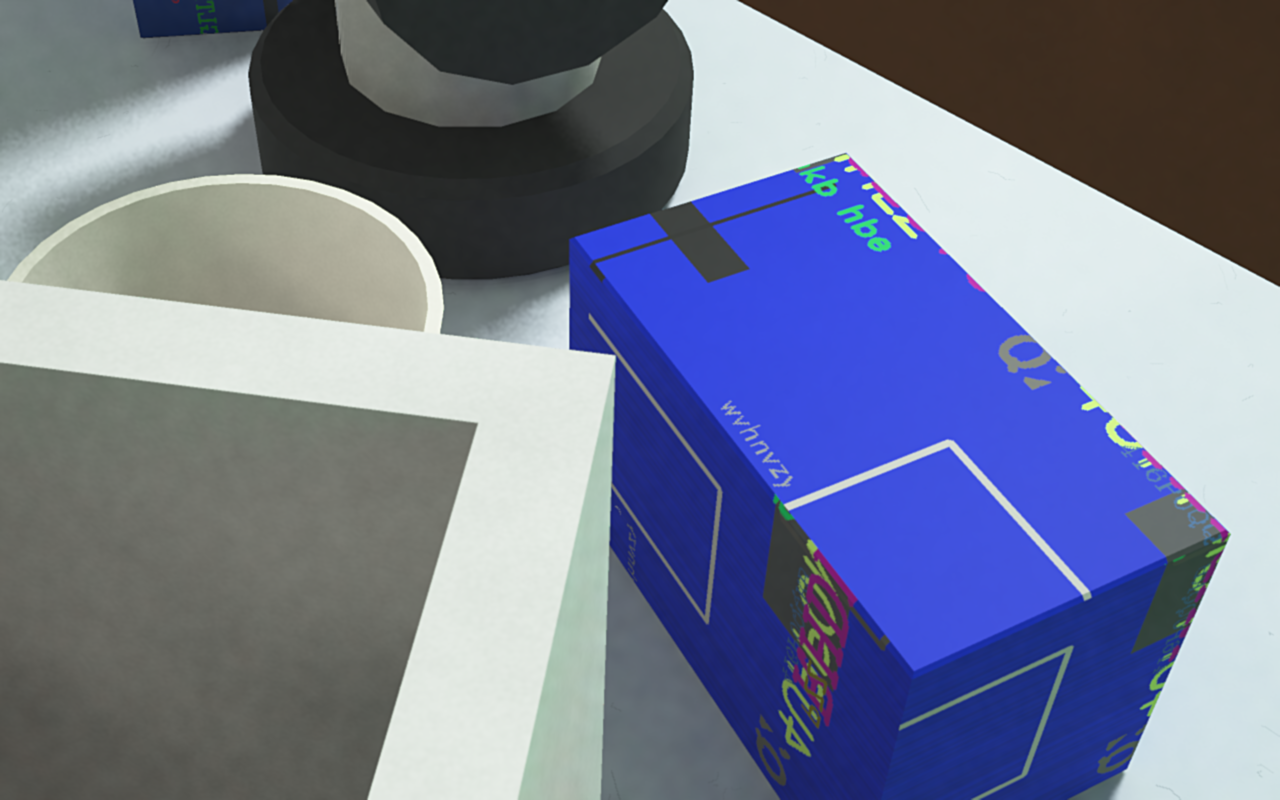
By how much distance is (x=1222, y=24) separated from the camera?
0.702 m

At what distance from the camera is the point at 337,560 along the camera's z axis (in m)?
0.208

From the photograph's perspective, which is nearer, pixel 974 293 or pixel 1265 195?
pixel 974 293

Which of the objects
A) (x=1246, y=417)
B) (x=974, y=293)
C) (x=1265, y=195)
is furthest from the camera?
(x=1265, y=195)

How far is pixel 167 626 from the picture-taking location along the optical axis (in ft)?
0.735

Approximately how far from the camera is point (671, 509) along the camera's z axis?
0.350 metres

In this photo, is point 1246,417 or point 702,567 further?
point 1246,417

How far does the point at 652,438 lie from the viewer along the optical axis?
347mm

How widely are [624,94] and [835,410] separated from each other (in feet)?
0.581

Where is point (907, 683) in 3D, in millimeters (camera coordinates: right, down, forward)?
(45, 47, 278)

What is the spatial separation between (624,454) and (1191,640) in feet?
0.453

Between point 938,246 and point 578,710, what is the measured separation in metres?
0.180

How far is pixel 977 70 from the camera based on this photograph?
0.808 meters

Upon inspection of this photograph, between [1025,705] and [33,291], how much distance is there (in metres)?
0.192

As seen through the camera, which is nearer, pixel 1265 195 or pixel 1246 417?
pixel 1246 417

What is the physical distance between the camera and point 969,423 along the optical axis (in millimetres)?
317

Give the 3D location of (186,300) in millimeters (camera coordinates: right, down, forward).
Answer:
(-100, -22, 366)

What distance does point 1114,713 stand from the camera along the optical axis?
33.1 cm

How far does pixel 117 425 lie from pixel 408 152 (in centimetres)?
25.7

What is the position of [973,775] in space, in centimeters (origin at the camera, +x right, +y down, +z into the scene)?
(6.3, 7.1, 31.6)

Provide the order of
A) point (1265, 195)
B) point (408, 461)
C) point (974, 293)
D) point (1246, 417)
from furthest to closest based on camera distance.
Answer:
1. point (1265, 195)
2. point (1246, 417)
3. point (974, 293)
4. point (408, 461)

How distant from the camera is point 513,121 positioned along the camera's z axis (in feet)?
1.492

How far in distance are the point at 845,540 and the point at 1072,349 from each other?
17.9 cm
